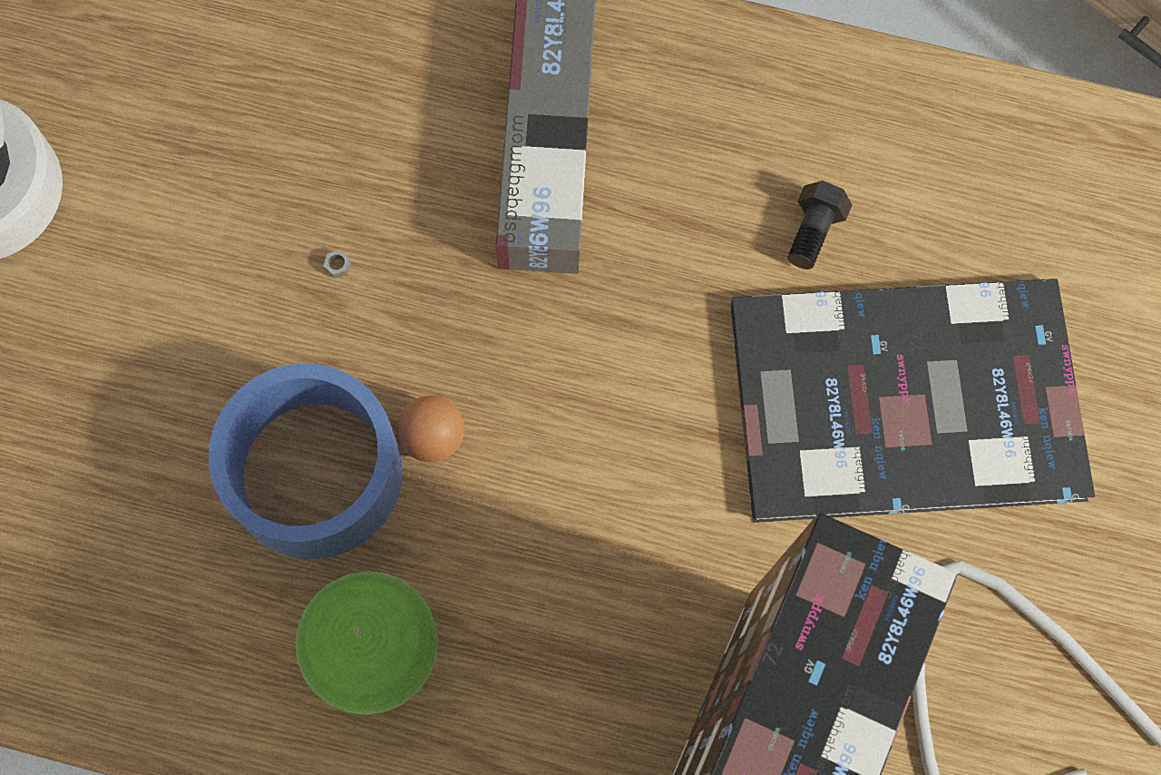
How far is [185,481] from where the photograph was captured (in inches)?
30.52

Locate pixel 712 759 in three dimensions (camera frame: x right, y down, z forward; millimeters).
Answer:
(50, 141, 557)

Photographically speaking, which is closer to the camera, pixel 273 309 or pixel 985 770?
pixel 985 770

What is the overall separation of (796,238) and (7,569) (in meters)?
0.454

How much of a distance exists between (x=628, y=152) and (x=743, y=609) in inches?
10.49

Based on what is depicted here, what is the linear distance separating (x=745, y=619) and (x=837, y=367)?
15.6 cm

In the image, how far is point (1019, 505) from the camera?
78.1 cm

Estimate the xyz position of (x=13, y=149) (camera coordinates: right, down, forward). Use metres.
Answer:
(-0.305, -0.128, 0.790)

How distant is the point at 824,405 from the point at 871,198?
5.13 inches

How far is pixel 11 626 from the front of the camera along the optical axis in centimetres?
75.1

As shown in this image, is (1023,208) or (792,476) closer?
(792,476)

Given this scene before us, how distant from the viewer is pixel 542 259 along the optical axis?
79.5 centimetres

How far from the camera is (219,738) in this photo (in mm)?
738

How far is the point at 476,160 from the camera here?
32.76 inches

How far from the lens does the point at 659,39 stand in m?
0.857

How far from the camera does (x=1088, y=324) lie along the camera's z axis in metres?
0.812

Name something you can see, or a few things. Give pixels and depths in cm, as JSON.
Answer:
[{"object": "book", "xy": [909, 400], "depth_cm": 78.5}, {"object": "nut", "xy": [334, 257], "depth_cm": 80.9}]

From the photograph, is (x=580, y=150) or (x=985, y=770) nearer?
(x=985, y=770)
